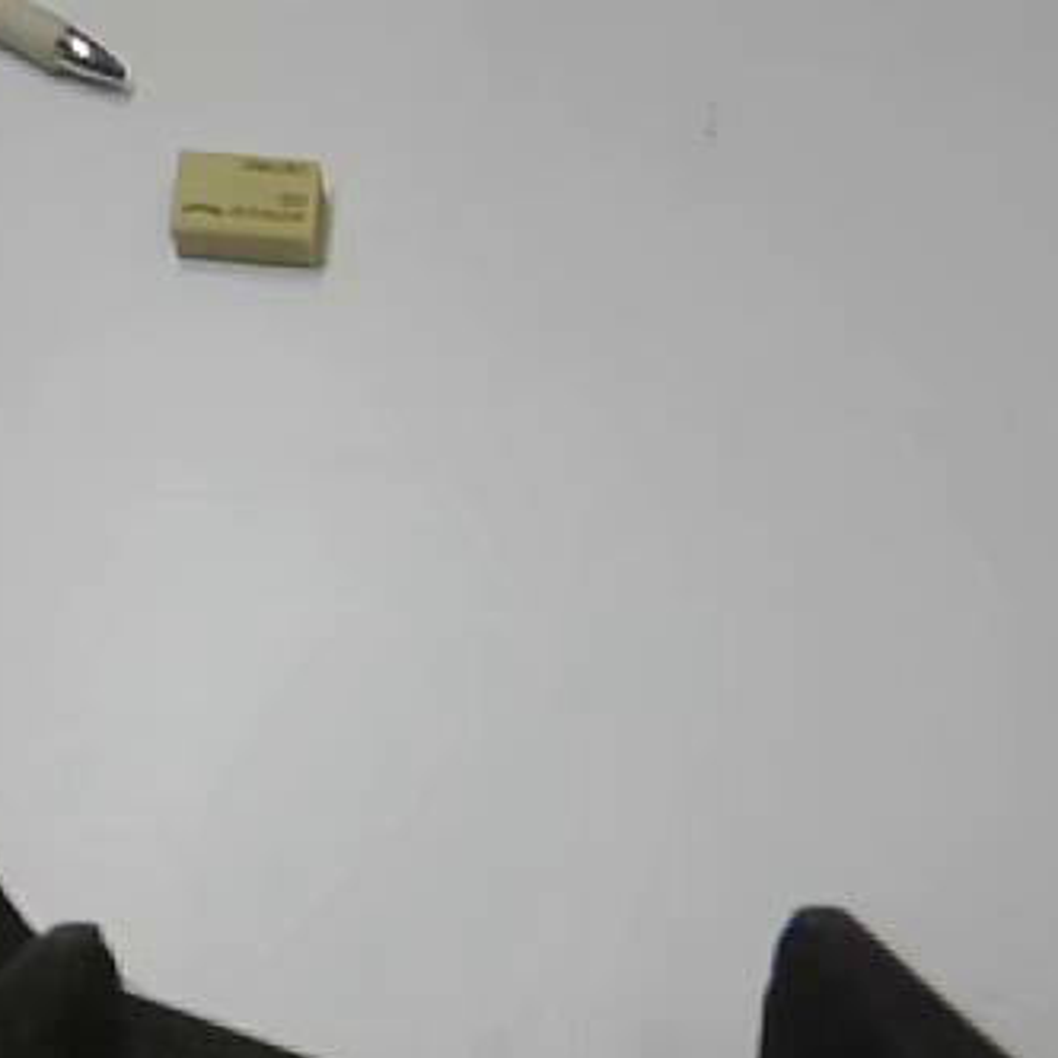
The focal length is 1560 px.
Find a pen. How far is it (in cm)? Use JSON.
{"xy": [39, 46], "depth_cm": 36.7}
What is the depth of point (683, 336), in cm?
35.2
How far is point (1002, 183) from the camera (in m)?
0.366
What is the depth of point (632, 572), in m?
0.334
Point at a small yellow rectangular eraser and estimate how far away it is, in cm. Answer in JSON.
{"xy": [253, 208], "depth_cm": 34.6}
